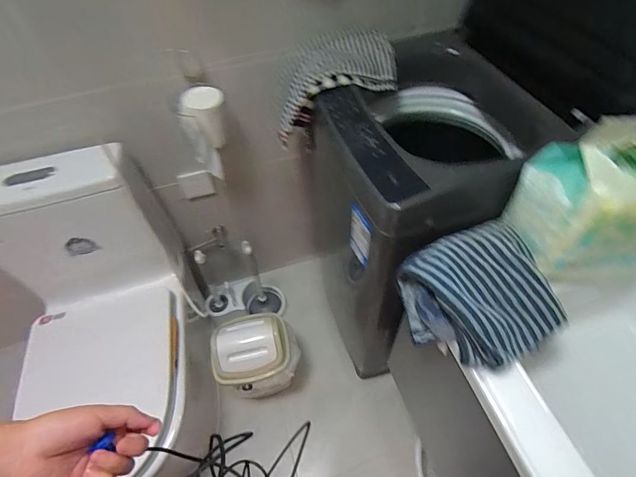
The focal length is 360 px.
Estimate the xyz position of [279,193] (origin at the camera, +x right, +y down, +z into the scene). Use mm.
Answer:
(-124, -147, 1153)

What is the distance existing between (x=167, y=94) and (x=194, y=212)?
1.364 ft

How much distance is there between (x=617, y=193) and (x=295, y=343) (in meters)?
0.879

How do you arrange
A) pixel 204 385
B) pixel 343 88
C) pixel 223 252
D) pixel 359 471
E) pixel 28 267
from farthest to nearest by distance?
pixel 223 252, pixel 204 385, pixel 359 471, pixel 28 267, pixel 343 88

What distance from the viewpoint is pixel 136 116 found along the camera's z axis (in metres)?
0.811

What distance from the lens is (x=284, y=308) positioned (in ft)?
4.494

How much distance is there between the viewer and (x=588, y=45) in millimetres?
755

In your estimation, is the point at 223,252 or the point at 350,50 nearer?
the point at 350,50

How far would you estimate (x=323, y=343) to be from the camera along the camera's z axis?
1.341 m

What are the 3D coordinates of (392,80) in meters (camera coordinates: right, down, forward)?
(0.159, -0.337, 0.759)

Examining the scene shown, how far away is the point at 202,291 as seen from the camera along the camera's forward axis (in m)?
1.323

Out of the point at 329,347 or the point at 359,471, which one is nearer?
the point at 359,471

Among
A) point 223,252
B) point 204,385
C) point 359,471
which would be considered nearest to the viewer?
point 359,471

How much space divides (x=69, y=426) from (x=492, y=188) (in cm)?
61.8

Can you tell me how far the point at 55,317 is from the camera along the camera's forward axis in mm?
941

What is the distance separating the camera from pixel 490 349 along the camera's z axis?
0.455 metres

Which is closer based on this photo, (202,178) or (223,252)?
(202,178)

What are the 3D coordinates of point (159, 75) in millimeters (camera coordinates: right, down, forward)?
(-356, -366, 799)

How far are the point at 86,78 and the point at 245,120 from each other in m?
0.343

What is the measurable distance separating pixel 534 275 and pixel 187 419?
3.682 feet

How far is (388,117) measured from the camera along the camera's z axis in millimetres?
901

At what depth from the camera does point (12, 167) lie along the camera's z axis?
79.1 centimetres

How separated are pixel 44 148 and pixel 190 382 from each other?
2.711ft
